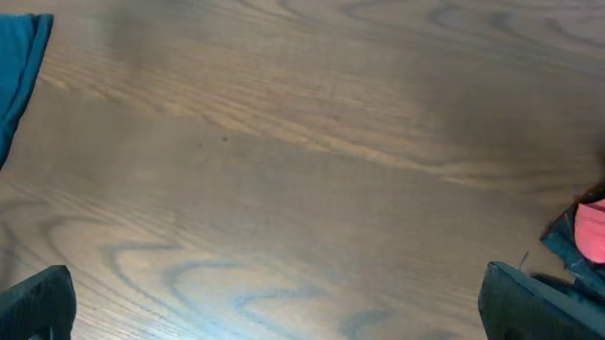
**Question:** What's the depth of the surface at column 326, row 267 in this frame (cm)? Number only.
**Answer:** 53.1

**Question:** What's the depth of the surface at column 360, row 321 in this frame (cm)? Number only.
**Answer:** 50.8

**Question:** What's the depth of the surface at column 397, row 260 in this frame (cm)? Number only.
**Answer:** 52.7

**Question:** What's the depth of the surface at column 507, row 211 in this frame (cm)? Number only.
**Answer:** 53.6

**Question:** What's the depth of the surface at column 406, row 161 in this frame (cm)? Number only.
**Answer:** 56.7

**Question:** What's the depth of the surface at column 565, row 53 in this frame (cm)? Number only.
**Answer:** 60.1

